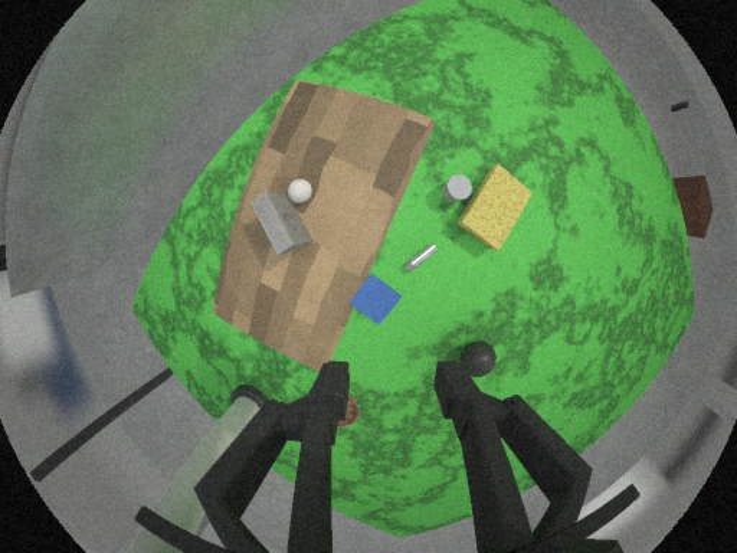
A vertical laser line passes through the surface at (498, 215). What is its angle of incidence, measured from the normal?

0°

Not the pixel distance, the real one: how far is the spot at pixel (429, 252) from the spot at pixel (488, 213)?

9.6 cm

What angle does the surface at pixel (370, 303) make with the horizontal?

0°

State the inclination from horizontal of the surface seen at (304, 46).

90°

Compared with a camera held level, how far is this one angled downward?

78°

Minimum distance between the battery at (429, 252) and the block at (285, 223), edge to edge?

13.3 cm

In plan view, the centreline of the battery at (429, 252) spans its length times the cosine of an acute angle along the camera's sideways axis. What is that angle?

40°

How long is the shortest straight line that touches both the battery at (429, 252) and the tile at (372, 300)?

3.4 cm

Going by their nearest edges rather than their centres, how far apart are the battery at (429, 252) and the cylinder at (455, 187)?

6.4 cm

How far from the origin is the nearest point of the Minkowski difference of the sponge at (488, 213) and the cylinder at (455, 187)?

1.0 cm

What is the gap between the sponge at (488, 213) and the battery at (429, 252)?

4.3 cm

